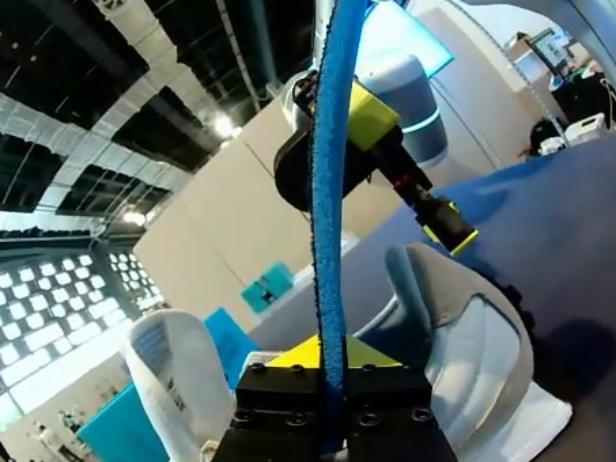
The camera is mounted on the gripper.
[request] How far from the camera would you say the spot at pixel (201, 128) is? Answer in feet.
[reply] Approximately 19.2 feet.
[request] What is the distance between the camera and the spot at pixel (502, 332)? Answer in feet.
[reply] It's 0.3 feet away.
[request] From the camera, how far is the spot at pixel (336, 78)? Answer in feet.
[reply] It's about 0.2 feet away.
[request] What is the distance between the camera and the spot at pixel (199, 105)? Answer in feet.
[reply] It's about 17.1 feet away.
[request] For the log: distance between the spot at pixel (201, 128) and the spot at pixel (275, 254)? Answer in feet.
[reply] Around 15.9 feet.
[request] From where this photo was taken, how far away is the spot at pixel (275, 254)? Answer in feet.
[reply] I'd estimate 7.4 feet.
